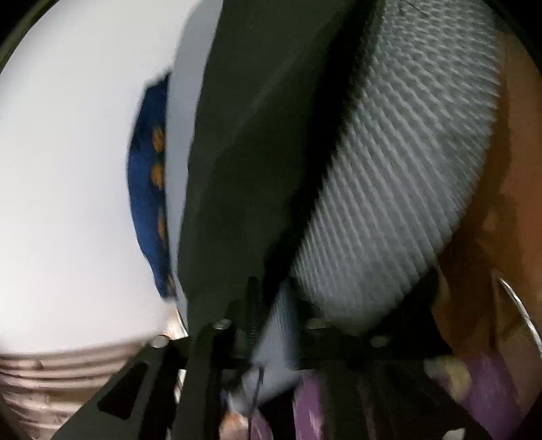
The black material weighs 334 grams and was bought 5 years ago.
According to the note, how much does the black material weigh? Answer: 334 grams
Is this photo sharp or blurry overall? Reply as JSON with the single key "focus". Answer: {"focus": "blurry"}
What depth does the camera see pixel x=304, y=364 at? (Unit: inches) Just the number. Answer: 2.5
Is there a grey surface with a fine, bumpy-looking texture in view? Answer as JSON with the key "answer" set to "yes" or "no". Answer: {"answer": "yes"}
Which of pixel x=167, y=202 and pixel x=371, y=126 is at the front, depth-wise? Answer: pixel x=371, y=126
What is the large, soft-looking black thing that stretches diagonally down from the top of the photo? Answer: It looks like a piece of dark fabric, possibly a garment.
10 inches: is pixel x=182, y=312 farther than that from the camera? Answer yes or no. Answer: Yes.
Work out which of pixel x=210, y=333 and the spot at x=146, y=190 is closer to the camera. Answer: pixel x=210, y=333
